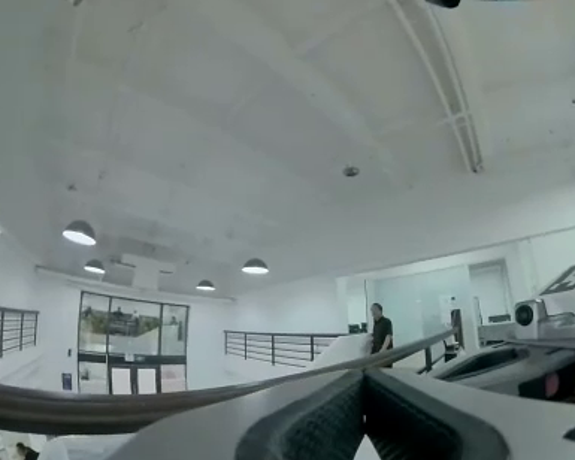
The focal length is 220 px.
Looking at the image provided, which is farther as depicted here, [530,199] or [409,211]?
[409,211]

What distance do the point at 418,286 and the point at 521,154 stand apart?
364.5 cm

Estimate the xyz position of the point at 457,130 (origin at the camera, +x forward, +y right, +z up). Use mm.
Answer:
(2168, 2006, 1318)

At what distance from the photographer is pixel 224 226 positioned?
5549mm

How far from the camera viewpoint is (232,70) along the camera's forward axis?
2.292 meters

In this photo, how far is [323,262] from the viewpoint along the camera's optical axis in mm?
4717

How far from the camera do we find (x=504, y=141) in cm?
215.1

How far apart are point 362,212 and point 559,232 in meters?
3.361

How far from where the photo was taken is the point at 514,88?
1479mm

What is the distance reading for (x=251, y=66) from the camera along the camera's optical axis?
2.220 metres

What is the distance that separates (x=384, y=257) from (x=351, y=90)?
2702 millimetres

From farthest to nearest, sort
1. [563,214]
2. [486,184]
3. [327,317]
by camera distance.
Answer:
[327,317] → [486,184] → [563,214]

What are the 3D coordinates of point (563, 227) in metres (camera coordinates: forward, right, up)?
(1.561, 3.561, 0.145)

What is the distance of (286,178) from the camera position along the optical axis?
4.007m

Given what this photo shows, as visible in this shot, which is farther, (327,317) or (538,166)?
(327,317)

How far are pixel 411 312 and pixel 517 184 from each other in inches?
147.77

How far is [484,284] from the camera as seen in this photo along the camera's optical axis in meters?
4.635

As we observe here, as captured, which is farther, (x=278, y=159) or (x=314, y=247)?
(x=314, y=247)

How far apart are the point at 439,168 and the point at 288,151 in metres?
2.488

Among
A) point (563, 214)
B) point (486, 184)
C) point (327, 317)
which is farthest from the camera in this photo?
point (327, 317)

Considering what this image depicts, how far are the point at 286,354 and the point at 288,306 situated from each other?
4.003 feet

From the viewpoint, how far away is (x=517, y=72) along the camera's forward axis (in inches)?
51.53

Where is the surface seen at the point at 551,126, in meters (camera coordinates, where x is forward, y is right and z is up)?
(1.559, 3.320, 1.570)
